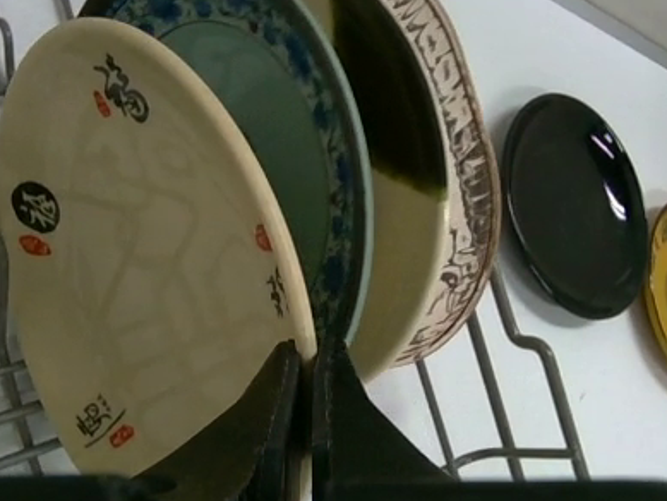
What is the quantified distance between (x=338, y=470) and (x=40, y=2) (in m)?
0.261

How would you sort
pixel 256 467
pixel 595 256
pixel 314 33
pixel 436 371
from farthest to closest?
pixel 595 256 → pixel 436 371 → pixel 314 33 → pixel 256 467

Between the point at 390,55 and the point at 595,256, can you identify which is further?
the point at 595,256

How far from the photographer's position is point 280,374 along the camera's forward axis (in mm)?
118

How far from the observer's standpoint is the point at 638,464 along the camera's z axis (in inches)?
17.38

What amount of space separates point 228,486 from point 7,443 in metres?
0.195

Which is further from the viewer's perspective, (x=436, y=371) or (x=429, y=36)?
(x=436, y=371)

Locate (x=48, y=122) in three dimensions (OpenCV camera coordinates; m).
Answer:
(-0.081, -0.036, 0.193)

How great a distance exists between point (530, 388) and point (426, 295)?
23.3 centimetres

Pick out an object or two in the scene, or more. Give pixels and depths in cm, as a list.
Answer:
- cream-and-green plate (402,127): 18.2 cm
- cream plate (136,261): 19.7 cm
- black plate (571,203): 43.9 cm
- teal patterned plate (290,83): 18.2 cm

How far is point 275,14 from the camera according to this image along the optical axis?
179mm

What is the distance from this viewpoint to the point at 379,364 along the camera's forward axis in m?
0.198

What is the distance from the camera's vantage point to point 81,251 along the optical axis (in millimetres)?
213

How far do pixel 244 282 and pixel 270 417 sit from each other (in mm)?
73

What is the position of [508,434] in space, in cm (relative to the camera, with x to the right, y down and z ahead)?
(7.6, 8.0, 29.1)

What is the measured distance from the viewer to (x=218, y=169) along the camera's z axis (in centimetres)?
15.7

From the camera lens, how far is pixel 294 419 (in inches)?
3.80

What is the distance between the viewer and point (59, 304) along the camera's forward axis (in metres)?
0.227
